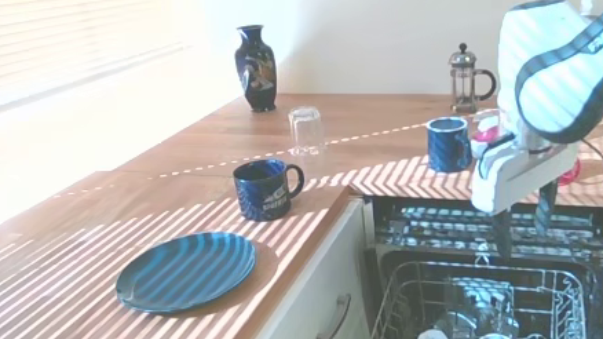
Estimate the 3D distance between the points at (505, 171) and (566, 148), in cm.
13.8
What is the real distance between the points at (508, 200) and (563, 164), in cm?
12.6
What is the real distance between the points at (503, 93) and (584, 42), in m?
0.18
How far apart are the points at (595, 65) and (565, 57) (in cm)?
3.1
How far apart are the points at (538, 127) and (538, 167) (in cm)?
18.5
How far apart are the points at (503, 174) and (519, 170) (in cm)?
3.9
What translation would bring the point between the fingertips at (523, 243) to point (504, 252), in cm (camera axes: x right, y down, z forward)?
-3.6, 0.9, -3.2
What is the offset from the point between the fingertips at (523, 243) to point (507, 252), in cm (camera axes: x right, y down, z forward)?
-3.3, 0.8, -3.7
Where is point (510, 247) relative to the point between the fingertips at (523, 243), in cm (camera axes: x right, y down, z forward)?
-3.1, 0.0, -4.3
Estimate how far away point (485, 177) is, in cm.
69.7
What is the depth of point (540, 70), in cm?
56.2
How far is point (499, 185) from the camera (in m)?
0.70
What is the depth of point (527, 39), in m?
0.65
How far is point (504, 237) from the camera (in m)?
0.77
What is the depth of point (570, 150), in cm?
79.5
